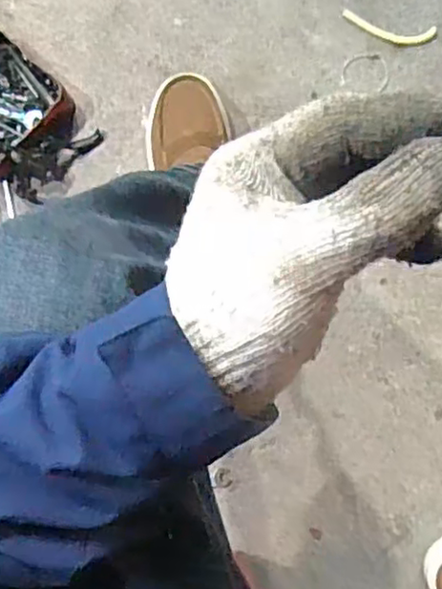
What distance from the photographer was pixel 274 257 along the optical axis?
0.23 m

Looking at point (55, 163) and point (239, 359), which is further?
point (55, 163)

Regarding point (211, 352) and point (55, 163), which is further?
point (55, 163)

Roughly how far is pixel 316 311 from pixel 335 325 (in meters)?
0.60

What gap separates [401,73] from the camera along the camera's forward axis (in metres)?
0.85

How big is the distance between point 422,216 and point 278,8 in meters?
0.73

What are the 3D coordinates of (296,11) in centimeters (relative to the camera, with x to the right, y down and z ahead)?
(9.9, -37.3, 86.5)

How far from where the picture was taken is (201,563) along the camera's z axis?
41.1 centimetres

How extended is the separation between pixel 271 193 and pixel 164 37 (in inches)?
27.28

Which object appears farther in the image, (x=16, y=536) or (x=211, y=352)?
(x=16, y=536)

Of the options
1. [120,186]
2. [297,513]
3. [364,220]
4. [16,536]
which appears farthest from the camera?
[297,513]

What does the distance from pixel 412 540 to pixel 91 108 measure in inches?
26.39

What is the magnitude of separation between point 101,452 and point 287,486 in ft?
1.95

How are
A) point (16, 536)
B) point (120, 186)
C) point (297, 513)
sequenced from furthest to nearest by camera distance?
point (297, 513) → point (120, 186) → point (16, 536)

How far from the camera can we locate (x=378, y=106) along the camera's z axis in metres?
0.24

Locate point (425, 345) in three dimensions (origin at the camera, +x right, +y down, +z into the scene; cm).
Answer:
(25.1, 6.2, 82.7)

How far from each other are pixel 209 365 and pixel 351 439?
61.5cm

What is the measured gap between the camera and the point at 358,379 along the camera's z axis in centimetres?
82.6

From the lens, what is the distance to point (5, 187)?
0.86 metres

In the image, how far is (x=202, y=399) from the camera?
24.8cm

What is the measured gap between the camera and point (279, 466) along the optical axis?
2.704 ft

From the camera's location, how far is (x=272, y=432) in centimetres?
82.7

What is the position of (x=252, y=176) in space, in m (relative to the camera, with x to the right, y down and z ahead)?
(0.012, -0.046, 0.254)
